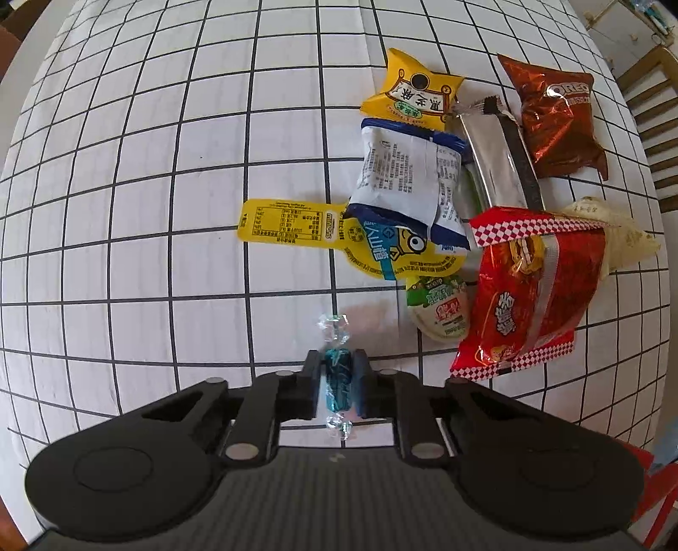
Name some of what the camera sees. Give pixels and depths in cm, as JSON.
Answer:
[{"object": "brown Oreo bag", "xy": [555, 123], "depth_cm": 15.6}, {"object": "checked tablecloth", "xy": [169, 211], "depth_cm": 16.8}, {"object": "red checked packet", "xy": [529, 292], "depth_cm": 13.3}, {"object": "yellow pouch", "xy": [351, 241], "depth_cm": 15.5}, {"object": "silver bar", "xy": [495, 153], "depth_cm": 16.3}, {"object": "round green-lidded cup", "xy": [438, 309], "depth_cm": 15.9}]

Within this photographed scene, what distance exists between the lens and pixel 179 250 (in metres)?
0.167

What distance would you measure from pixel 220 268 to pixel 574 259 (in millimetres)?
189

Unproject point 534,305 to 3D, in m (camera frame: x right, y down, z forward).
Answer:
(0.099, 0.012, 0.136)

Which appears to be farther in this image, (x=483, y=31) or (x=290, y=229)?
(x=483, y=31)

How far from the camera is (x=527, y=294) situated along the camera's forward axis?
0.438ft

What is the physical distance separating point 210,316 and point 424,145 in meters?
0.155

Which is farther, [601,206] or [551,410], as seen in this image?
[551,410]

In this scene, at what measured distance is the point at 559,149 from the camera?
0.162 meters

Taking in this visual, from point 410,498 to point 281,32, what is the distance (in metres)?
0.269

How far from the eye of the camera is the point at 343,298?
17.2cm

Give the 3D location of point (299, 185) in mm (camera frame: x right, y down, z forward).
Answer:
(-21, -55, 174)

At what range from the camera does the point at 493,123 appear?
0.165 m

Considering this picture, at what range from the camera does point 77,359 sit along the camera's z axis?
6.18 inches

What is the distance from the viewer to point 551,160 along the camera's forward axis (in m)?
0.170

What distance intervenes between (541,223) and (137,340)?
229 millimetres

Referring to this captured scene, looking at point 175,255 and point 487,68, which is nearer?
point 175,255

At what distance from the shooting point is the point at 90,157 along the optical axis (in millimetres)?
165
